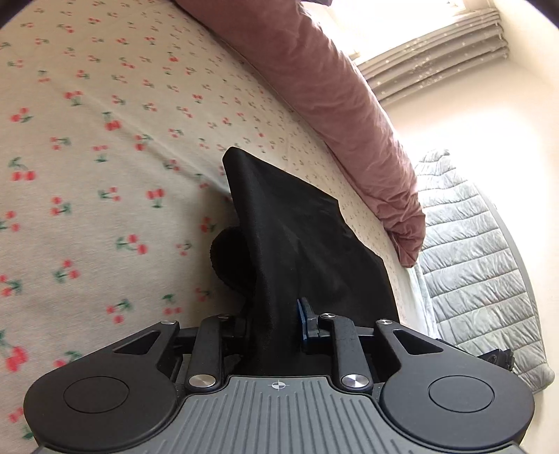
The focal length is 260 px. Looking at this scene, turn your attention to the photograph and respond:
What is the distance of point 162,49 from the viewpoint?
0.623 feet

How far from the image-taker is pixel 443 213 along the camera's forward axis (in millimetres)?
1282

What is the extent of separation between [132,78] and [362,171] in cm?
60.7

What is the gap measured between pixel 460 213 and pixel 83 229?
5.254ft

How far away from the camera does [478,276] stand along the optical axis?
3.362 ft

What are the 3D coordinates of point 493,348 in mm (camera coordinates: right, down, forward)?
(969, 491, 815)

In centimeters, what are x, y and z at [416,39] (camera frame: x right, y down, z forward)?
(112.8, -169.8, 146.5)

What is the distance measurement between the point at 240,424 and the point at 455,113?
2531mm

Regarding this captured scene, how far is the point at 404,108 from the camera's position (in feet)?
6.547

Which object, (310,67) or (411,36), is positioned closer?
(310,67)

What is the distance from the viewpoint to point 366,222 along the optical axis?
2.111ft

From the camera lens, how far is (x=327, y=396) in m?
0.053

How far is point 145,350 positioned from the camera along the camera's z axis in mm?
75

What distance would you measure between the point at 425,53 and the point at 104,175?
101.62 inches

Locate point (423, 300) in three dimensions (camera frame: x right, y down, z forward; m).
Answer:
(0.675, 0.286, 1.091)

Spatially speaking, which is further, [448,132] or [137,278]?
[448,132]

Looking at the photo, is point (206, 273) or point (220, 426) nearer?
point (220, 426)

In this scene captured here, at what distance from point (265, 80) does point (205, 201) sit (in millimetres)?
350

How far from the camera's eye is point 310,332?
0.095 meters

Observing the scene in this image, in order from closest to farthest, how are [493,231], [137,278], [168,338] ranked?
[168,338], [137,278], [493,231]

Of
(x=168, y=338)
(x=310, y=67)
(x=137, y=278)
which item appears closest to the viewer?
(x=168, y=338)

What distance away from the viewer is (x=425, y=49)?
152.6 centimetres

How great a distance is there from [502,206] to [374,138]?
4.116ft
